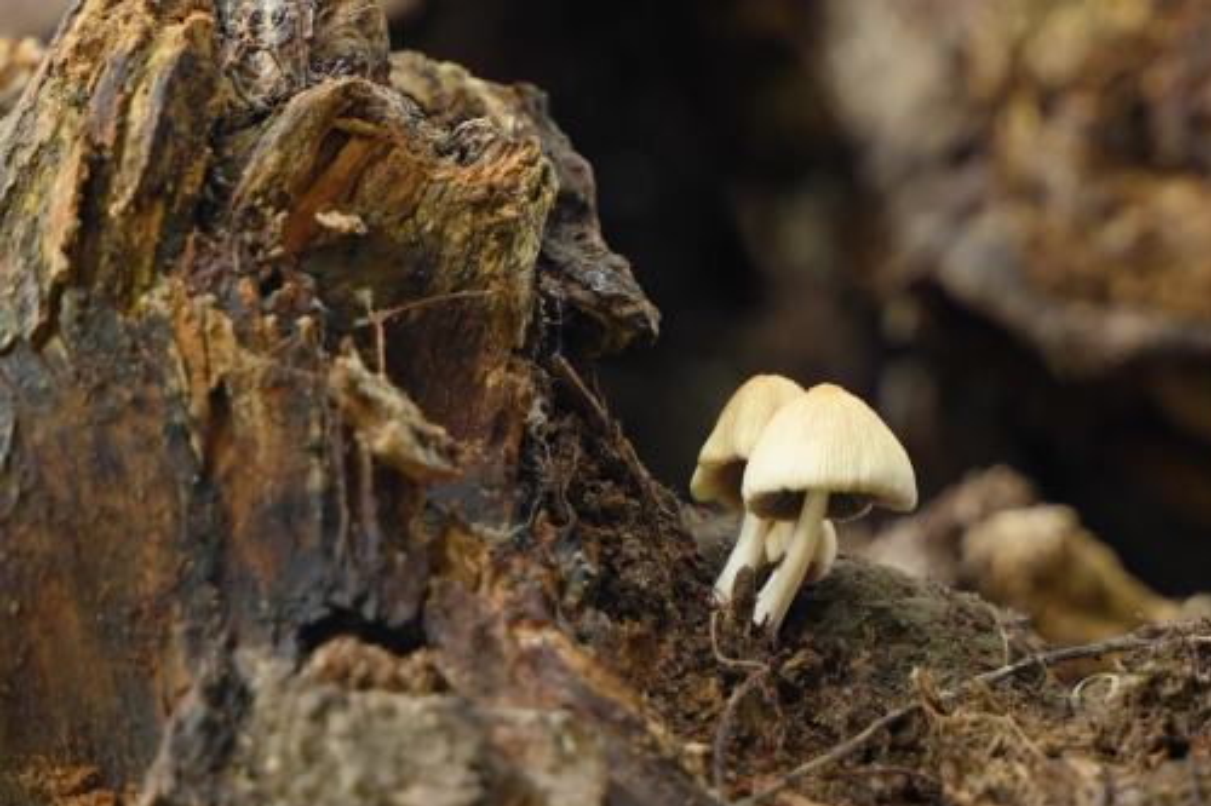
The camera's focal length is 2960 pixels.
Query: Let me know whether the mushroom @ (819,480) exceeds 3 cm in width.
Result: no
